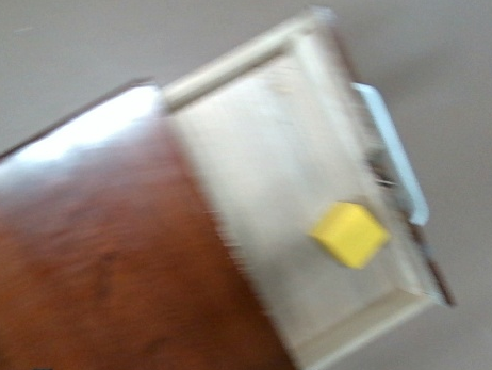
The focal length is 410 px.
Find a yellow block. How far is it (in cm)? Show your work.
Pixel: (346, 230)
Opposite edges: (328, 212), (374, 254)
Apparent size = sqrt((374 - 328)^2 + (254 - 212)^2) = 62 px
True size ≈ 6.5 cm
Depth = focal length * true size / apparent size = 410 * 6.5 / 62 = 43.0 cm
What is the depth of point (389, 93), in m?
0.555
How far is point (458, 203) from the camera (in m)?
0.587
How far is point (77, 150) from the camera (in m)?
0.341
